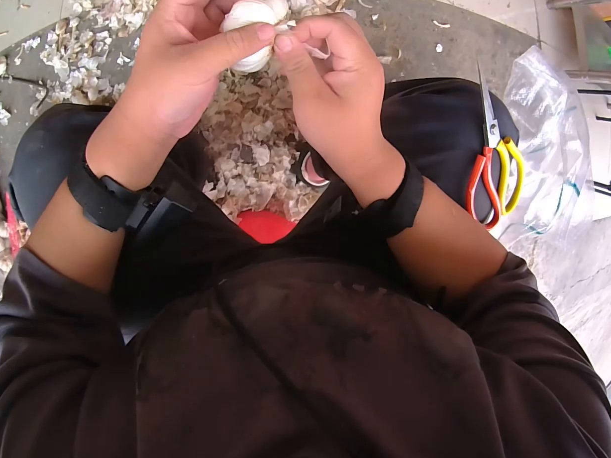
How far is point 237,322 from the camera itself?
0.203m

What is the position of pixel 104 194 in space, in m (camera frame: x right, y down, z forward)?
(-0.140, -0.024, 0.178)

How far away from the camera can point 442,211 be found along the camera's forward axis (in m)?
0.255

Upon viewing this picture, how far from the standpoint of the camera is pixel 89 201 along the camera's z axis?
0.174m

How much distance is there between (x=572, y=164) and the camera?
1.048ft

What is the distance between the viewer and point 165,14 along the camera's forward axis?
143mm

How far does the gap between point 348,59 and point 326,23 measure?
0.099 ft

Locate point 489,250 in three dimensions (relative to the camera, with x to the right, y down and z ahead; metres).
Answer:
(0.181, 0.020, 0.262)

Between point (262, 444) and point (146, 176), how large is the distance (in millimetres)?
188

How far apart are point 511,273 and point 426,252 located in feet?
0.332

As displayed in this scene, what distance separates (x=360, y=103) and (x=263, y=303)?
0.523 ft

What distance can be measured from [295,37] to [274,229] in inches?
21.05

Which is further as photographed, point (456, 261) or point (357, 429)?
point (456, 261)

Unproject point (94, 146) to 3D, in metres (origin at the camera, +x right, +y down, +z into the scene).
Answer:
(-0.146, -0.058, 0.169)

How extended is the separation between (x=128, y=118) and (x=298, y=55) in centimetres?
12.2

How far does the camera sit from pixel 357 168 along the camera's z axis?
23.2 centimetres

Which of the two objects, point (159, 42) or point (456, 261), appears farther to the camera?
point (456, 261)

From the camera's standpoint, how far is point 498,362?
0.164m

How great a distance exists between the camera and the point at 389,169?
24.0 centimetres

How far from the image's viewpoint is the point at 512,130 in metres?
0.282
